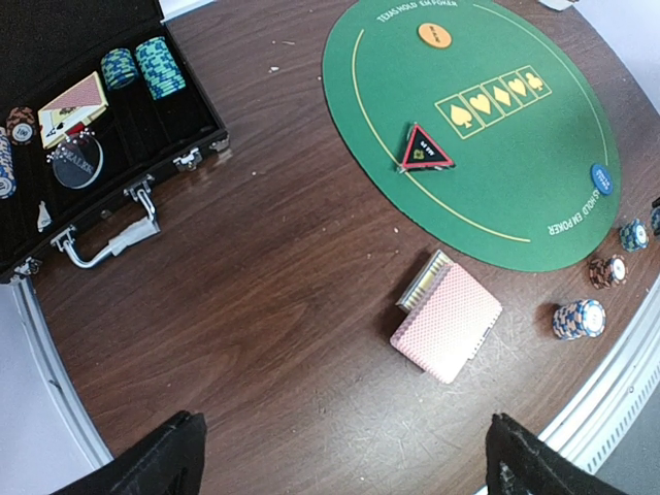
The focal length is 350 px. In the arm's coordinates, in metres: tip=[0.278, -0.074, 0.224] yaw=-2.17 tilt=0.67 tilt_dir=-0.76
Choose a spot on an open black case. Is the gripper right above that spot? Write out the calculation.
Open black case: pixel (123, 206)
Where the gripper would land: (312, 373)
Error right in the image ≈ -0.198 m
Error up in the image ≈ 0.150 m
Image right, in the arm's axes = (cos(yaw), sin(yaw)) = (cos(-2.17), sin(-2.17)) = (-0.564, -0.826)
Image up, in the arm's axes = (-sin(yaw), cos(yaw)) = (0.826, -0.564)
Move = error right * image right + error up * image up = -0.198 * (-0.564, -0.826) + 0.150 * (0.826, -0.564) = (0.236, 0.079) m
New position = tip + move = (0.278, -0.074) + (0.236, 0.079) = (0.514, 0.005) m
Distance to move = sqrt(0.236^2 + 0.079^2) = 0.249 m
Lined up (within 0.02 m)? 0.249 >= 0.02, so no
